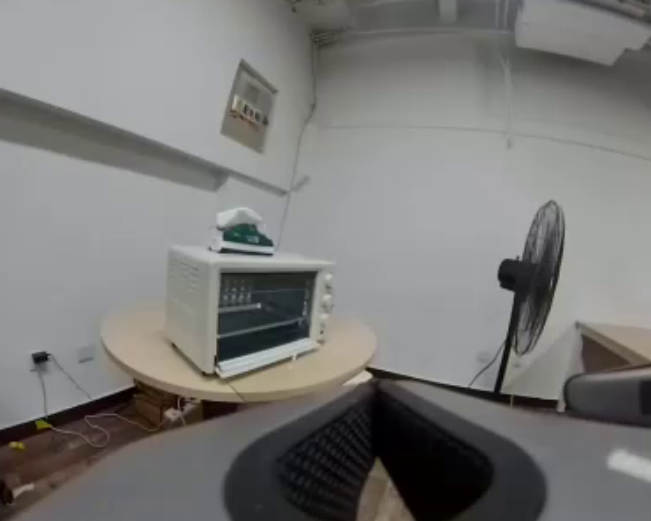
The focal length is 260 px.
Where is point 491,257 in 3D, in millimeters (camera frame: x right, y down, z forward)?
(1204, -16, 1698)

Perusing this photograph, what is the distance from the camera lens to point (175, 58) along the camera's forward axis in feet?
3.718

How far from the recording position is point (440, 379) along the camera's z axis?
1.828 meters

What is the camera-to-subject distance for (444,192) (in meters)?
1.839

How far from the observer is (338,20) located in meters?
1.926

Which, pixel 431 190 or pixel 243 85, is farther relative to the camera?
pixel 431 190

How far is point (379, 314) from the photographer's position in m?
2.028

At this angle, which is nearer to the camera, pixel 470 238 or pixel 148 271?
pixel 148 271

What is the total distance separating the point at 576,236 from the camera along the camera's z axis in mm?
1442

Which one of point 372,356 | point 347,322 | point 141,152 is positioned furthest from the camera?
point 141,152

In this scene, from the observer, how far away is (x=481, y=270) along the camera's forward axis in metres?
1.727

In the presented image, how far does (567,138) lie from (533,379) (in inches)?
76.32

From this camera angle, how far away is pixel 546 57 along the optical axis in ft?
4.801

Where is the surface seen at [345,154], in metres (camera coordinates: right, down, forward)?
(0.158, -0.909, 2.159)

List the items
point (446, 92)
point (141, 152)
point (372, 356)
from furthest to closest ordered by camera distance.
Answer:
point (446, 92)
point (141, 152)
point (372, 356)

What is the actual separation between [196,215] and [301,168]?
105.6 centimetres

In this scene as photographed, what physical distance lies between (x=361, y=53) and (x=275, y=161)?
1359 millimetres

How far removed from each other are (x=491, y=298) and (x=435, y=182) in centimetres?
98.2

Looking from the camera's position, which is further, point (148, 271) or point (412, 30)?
point (412, 30)

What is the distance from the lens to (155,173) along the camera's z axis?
4.420 ft

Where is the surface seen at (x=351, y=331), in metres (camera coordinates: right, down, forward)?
(0.096, 0.280, 1.017)

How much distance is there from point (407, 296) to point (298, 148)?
161.2 cm

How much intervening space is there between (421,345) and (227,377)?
5.506 ft
